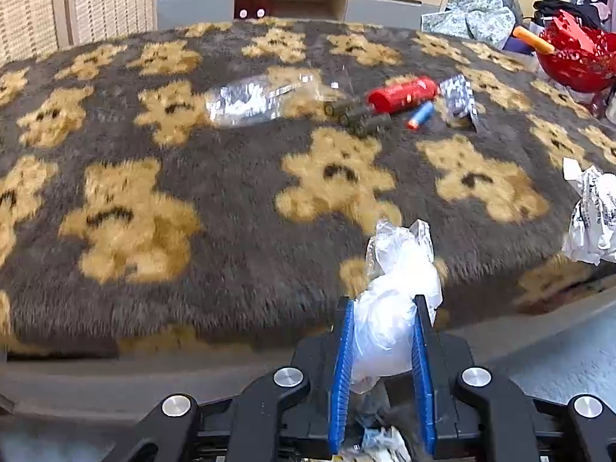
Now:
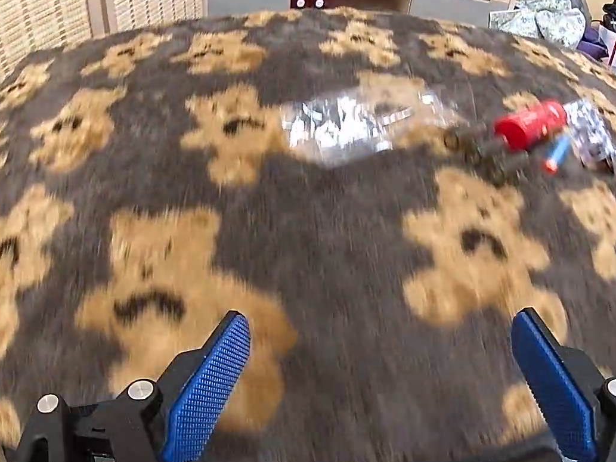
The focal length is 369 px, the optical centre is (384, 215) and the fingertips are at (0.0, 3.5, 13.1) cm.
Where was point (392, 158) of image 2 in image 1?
[282, 123]
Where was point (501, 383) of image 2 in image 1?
[340, 257]
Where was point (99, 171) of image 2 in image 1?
[76, 144]
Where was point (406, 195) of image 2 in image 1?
[288, 145]
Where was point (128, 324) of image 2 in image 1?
[95, 228]
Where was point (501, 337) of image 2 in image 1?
[344, 230]
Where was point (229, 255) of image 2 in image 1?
[164, 185]
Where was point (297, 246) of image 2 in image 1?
[208, 178]
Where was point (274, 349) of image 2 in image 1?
[187, 235]
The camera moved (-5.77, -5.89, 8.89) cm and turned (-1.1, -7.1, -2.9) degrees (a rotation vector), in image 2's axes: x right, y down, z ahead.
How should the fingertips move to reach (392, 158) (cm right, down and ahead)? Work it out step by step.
Match in image 1: (282, 123)
Lens distortion: too large to triangulate
Estimated depth ≈ 26.1 cm
Right of the camera = (x - centre x) · depth / focal length = (392 - 384) · 26.1 / 369 = 0.6 cm
Down from the camera = (y - centre y) · depth / focal length = (158 - 215) · 26.1 / 369 = -4.0 cm
From the fingertips = (right, down, depth) - fingertips = (0.6, -4.0, 26.1) - (0.0, 3.5, 13.1) = (0.6, -7.5, 13.0) cm
Is that point where the fingertips would close? no
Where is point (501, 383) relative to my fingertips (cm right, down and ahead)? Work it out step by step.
Match in image 1: (340, 257)
Lens distortion: too large to triangulate
Estimated depth ≈ 16.0 cm
Right of the camera ≈ 5.7 cm
Down from the camera ≈ 8.2 cm
From the fingertips = (right, down, depth) - fingertips = (5.7, 8.2, 16.0) - (0.0, 3.5, 13.1) = (5.7, 4.7, 2.9) cm
Is that point where the fingertips would close? no
